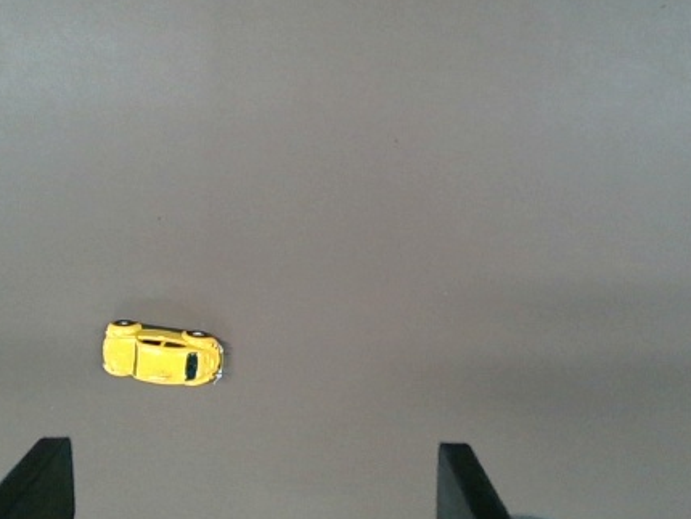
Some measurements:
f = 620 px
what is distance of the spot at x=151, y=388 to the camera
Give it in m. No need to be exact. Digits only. 0.57
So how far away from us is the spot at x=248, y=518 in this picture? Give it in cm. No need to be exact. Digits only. 59
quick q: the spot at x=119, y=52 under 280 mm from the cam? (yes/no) No
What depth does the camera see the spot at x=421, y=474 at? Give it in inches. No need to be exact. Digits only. 23
